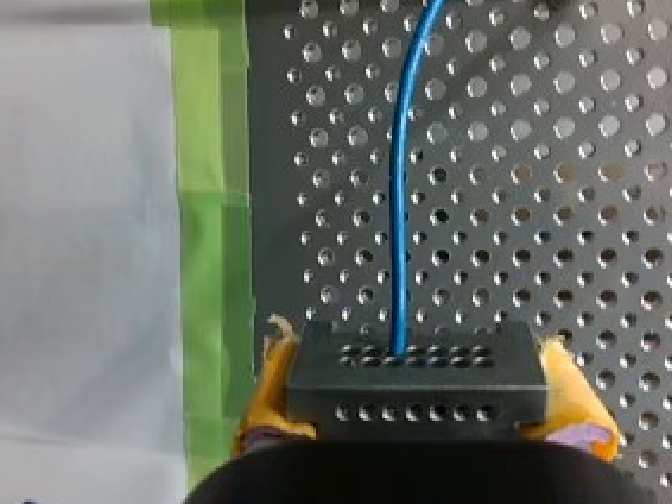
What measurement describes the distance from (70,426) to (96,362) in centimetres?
4.8

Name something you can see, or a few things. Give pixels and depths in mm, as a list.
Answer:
- connector (416, 376): 107 mm

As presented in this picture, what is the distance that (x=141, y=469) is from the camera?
1.422ft

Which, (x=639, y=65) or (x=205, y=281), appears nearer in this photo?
(x=639, y=65)

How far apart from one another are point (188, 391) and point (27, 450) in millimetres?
128

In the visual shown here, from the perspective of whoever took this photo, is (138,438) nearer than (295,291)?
No

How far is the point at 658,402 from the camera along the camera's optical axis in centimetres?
33.3

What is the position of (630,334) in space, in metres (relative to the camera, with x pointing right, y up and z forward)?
(0.141, -0.039, 0.331)

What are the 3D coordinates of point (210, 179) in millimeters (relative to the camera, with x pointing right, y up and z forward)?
(-65, 38, 382)

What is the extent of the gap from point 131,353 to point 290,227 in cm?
12.6

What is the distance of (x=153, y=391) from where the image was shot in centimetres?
42.1

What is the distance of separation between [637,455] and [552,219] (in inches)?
4.94

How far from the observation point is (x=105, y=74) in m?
0.391

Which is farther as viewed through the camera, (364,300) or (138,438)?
(138,438)

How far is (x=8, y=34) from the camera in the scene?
406 mm

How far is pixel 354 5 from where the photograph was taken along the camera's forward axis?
0.342m

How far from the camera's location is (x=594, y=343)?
33.8 centimetres

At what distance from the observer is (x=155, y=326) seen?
16.21 inches
